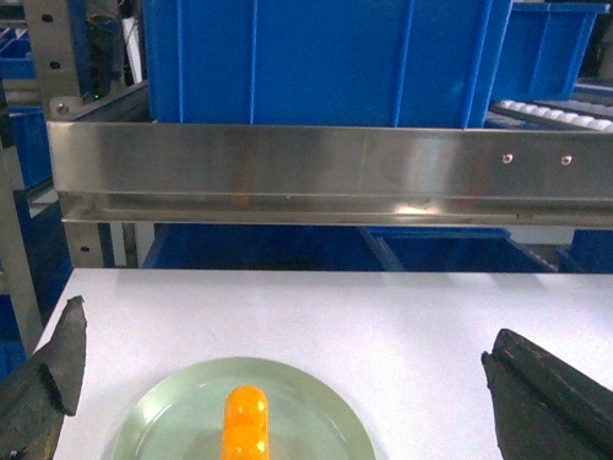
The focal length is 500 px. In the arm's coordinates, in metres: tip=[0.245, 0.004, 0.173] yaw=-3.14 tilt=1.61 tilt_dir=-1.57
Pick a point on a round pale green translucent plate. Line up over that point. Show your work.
Round pale green translucent plate: at (168, 444)
Where the gripper would land: below the image
Offset right in the image ≈ -0.060 m
Offset up in the image ≈ 0.177 m
Image right, in the arm's axes = (cos(yaw), sin(yaw)) = (cos(-3.14), sin(-3.14)) = (-1.000, -0.002)
Image up, in the arm's axes = (-sin(yaw), cos(yaw)) = (0.002, -1.000)
Move = offset right × image right + offset up × image up = -0.060 × (-1.000, -0.002) + 0.177 × (0.002, -1.000) = (0.060, -0.177) m
Goal = tip + move = (0.245, 0.004) + (0.060, -0.177) = (0.305, -0.173) m
Length of the move = √(0.060² + (-0.177)²) = 0.187 m
Lined up before moving (within 0.02 m)? 0.187 ≥ 0.02, so no
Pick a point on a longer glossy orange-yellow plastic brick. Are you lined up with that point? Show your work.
Longer glossy orange-yellow plastic brick: at (244, 440)
Where the gripper would land: below the image
Offset right in the image ≈ -0.004 m
Offset up in the image ≈ 0.139 m
Image right, in the arm's axes = (cos(yaw), sin(yaw)) = (cos(-3.14), sin(-3.14)) = (-1.000, -0.002)
Image up, in the arm's axes = (-sin(yaw), cos(yaw)) = (0.002, -1.000)
Move = offset right × image right + offset up × image up = -0.004 × (-1.000, -0.002) + 0.139 × (0.002, -1.000) = (0.004, -0.139) m
Goal = tip + move = (0.245, 0.004) + (0.004, -0.139) = (0.249, -0.135) m
Length of the move = √(0.004² + (-0.139)²) = 0.139 m
Lined up (within 0.02 m)? 0.139 ≥ 0.02, so no
